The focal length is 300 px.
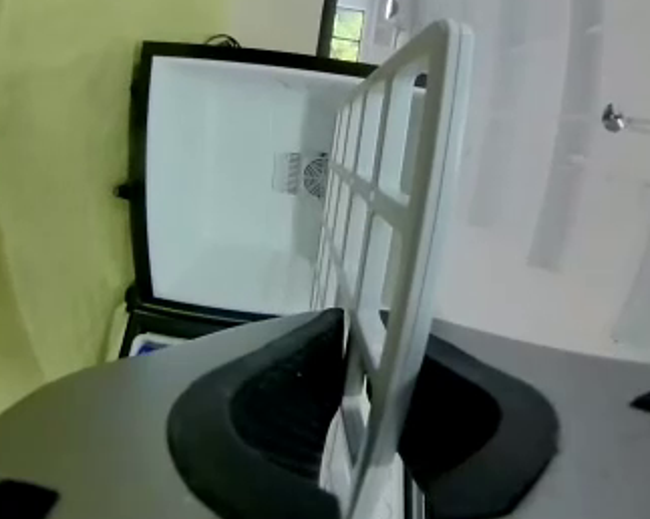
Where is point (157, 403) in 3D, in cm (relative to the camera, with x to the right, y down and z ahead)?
(-3.6, 3.3, 6.4)

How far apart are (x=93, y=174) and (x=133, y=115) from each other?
0.110 meters

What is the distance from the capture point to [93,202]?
0.365 m

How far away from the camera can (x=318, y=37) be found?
0.626m

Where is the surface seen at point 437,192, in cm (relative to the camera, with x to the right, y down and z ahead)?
(2.6, -1.5, 6.7)

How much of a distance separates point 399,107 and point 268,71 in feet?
1.087

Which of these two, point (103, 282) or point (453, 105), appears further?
point (103, 282)

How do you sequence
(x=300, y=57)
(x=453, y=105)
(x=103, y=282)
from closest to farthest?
(x=453, y=105), (x=300, y=57), (x=103, y=282)

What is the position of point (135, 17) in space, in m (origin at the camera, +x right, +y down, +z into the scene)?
(-0.288, -0.320, 0.308)

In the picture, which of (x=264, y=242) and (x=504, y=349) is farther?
(x=264, y=242)

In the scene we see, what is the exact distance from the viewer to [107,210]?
0.400m

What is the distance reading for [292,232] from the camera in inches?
26.14

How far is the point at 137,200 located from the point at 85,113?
5.88 inches

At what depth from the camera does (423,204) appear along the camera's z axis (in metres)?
0.069

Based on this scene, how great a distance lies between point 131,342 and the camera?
17.18 inches

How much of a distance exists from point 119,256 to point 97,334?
0.124 metres

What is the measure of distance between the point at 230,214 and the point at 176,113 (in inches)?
10.26

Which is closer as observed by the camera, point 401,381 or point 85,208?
point 401,381

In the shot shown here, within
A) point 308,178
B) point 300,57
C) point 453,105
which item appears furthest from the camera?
point 308,178

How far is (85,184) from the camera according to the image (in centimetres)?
34.0

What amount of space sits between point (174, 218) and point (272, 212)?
0.206 metres

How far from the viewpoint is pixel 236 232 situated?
2.154 ft

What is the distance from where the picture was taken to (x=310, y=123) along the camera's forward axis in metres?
0.551
